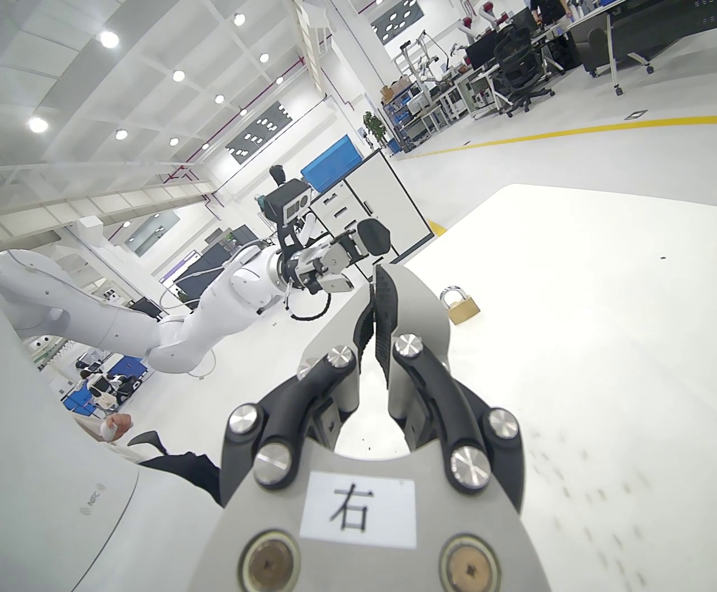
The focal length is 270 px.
Operator: Check which of pixel 564,121 and pixel 534,245 is farther from the camera.
Robot: pixel 564,121
Operator: How far does pixel 411,154 lie from the point of view of this shot, in feet? Number only.
Robot: 20
Operator: Pixel 293,86 vs the padlock at 459,305, which is nearer the lens?
Robot: padlock at 459,305
Operator: Compare the depth of pixel 224,394 and pixel 611,437. Which is farther?
Robot: pixel 224,394
Operator: Is it more than 30 feet from the camera to pixel 496,42?
Robot: no
Operator: Roughly how far is the padlock at 459,305 from pixel 496,42 in the actual scene, in feet? Number only.
Robot: 18
Operator: Please compute the straight-line distance between pixel 411,154 and pixel 611,437. Report lengths in feet. Number only.
Robot: 22
